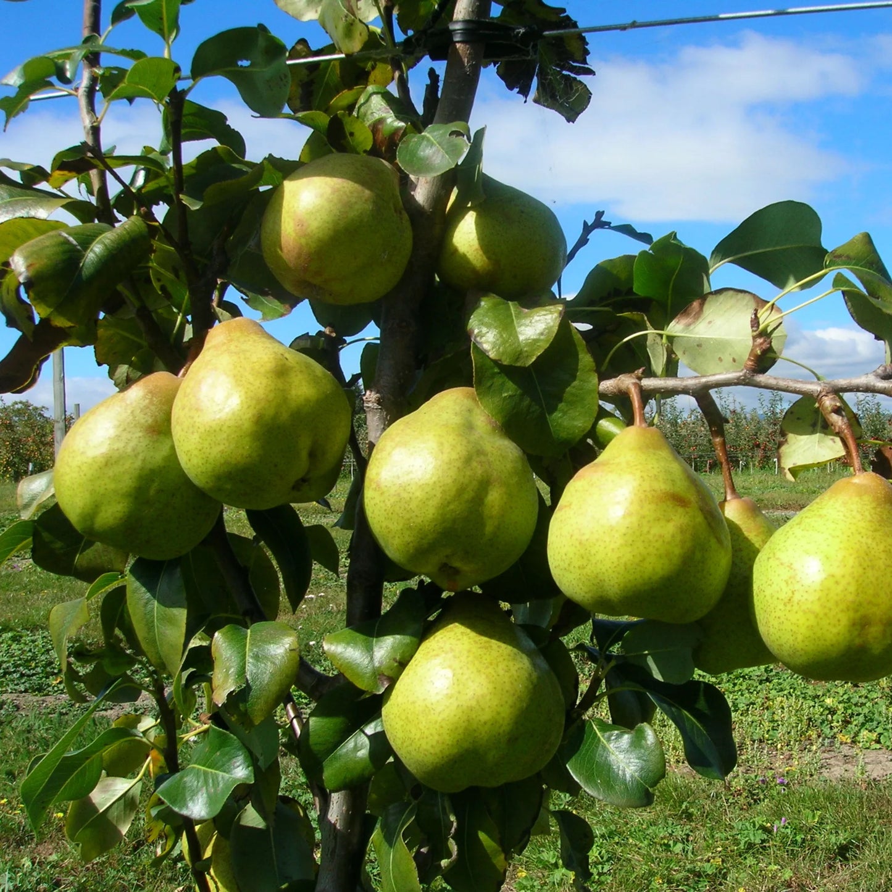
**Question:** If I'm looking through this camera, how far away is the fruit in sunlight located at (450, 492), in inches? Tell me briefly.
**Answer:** Maybe 21.0 in.

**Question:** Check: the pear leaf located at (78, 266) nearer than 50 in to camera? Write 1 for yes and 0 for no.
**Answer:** 1

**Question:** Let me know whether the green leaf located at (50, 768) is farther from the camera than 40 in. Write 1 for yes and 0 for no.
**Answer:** 0

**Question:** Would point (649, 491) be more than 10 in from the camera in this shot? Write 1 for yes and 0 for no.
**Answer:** 1

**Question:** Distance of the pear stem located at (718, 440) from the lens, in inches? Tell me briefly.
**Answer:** Maybe 23.5 in.

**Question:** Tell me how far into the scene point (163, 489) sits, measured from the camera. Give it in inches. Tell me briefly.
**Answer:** 22.1 in.

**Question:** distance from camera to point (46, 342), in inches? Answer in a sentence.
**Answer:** The depth is 23.8 in.

